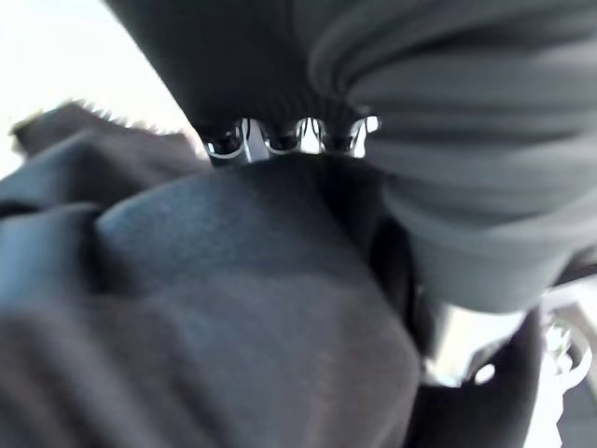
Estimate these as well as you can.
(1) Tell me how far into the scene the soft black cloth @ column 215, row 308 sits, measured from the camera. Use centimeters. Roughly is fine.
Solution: 7
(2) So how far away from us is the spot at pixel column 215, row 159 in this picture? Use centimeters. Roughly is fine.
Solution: 12
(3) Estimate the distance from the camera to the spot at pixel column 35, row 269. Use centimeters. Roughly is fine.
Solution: 7
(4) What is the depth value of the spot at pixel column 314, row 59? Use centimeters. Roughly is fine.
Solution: 6
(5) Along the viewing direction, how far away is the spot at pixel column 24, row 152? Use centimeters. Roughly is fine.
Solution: 17
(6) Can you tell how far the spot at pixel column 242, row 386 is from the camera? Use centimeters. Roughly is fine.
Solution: 7
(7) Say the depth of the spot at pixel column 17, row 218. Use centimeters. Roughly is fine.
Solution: 8
